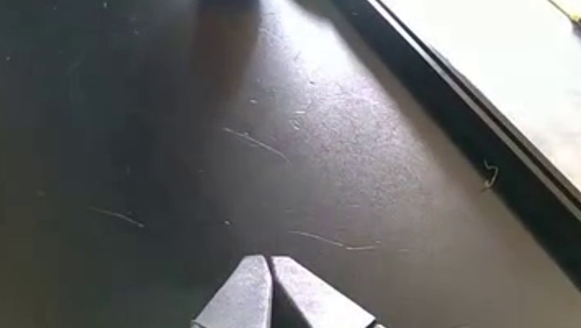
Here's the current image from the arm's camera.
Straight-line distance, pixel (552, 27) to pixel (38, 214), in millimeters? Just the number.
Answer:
2783
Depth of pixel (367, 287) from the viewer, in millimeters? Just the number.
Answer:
284
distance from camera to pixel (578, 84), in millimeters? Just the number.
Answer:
2298
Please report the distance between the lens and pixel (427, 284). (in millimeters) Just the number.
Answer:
297
